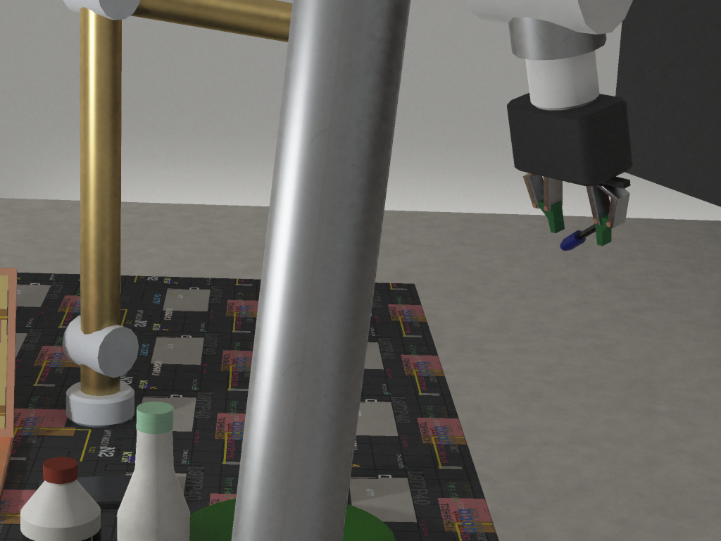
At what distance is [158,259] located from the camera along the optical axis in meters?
5.007

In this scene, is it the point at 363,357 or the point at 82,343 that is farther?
the point at 82,343

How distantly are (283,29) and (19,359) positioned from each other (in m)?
0.587

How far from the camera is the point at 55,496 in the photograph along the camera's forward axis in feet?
4.467

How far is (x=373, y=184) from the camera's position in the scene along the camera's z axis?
42.05 inches

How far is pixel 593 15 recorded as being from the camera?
1266 millimetres

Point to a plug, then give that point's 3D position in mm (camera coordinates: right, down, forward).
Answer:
(577, 238), at (193, -28, 1397)

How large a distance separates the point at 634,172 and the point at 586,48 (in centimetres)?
546.4

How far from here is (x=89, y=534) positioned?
136.9cm

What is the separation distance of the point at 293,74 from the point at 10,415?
0.870 metres

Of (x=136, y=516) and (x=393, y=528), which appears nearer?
(x=136, y=516)

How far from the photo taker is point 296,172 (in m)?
1.061

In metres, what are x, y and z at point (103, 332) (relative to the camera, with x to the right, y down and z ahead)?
(-0.301, 0.072, 1.844)

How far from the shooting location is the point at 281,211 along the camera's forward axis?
107.3cm

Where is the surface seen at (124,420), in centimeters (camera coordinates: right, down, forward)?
(-28.2, 18.0, 187.8)

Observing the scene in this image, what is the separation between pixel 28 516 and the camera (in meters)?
1.363

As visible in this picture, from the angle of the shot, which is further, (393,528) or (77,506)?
(393,528)

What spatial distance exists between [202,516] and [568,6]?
0.652 m
